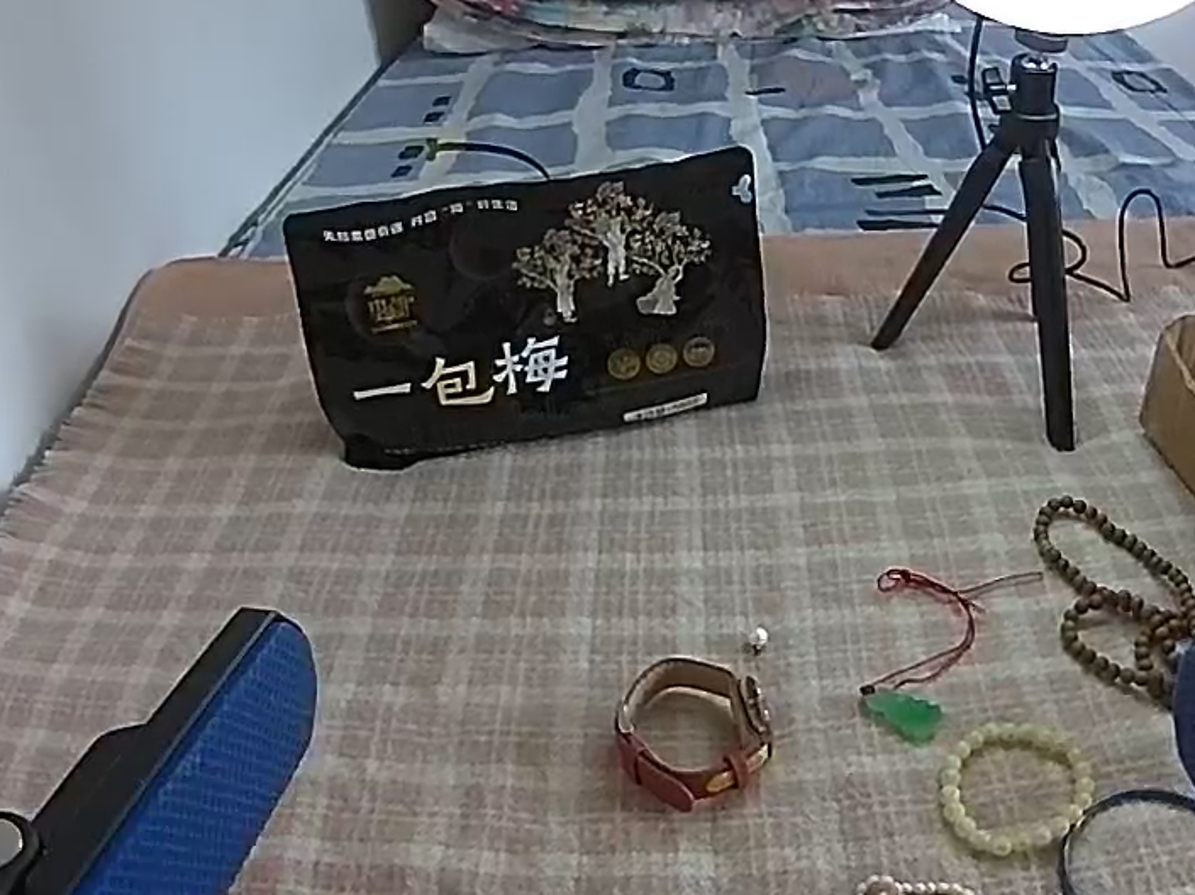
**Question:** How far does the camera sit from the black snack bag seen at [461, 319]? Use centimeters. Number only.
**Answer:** 50.6

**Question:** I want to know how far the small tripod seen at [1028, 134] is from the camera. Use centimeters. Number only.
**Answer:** 52.1

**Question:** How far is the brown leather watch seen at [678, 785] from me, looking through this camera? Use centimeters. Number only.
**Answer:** 34.5

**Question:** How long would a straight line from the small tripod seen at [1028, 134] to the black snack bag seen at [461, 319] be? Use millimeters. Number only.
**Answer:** 303

